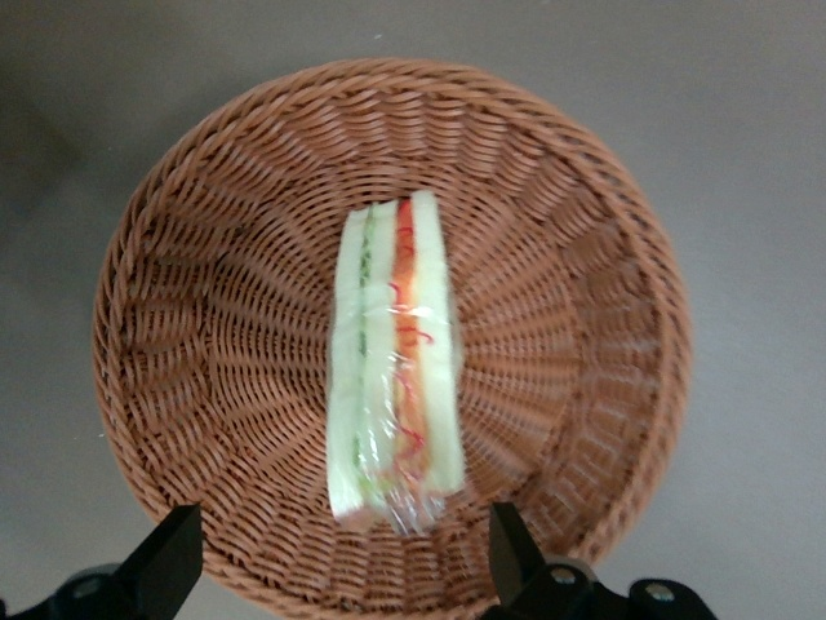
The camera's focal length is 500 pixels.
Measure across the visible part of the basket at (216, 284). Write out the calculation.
Real span ~ 29.0 cm
Edge pixels: (93, 339), (688, 339)
Apparent span = 688 - 93 = 595 px
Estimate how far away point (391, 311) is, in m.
0.208
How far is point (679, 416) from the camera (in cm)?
24.4
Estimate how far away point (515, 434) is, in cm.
29.2
